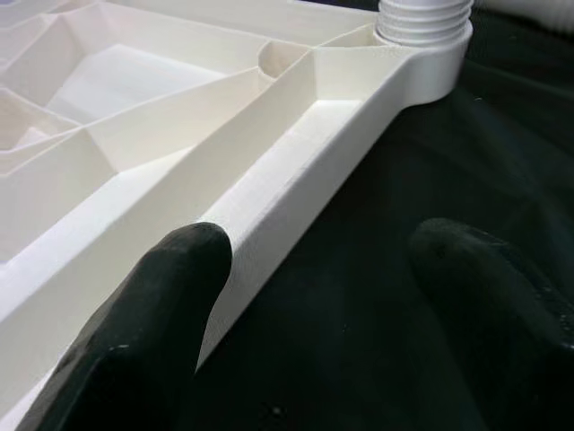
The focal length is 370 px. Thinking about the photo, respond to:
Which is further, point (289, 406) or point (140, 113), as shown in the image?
point (140, 113)

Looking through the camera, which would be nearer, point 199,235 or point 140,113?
point 199,235

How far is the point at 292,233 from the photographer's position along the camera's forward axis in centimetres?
14.4

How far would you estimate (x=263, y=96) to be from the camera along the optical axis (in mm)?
165

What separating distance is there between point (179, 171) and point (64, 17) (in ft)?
0.70

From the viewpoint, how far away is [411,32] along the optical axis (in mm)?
172

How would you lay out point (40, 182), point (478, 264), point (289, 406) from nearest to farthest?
point (478, 264) → point (289, 406) → point (40, 182)

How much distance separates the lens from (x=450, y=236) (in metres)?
0.08

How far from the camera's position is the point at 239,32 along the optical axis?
21.8 centimetres

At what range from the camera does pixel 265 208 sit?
0.388 feet

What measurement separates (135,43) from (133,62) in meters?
0.03

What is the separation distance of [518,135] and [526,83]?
0.05 meters

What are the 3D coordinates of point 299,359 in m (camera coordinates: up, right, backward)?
(-0.049, 0.003, -0.123)

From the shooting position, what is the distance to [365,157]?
0.19 metres

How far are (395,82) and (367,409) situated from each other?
13.6 centimetres

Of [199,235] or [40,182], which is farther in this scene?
[40,182]

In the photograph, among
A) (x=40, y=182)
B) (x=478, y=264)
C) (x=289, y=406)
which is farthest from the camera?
(x=40, y=182)

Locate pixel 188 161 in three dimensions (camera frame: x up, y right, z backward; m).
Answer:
(0.021, -0.040, -0.144)

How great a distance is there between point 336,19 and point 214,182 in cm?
13.5

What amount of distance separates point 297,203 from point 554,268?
3.91 inches

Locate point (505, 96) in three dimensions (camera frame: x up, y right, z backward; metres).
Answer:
(0.069, 0.126, -0.212)

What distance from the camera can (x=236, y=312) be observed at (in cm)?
12.7

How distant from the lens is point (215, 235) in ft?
0.29
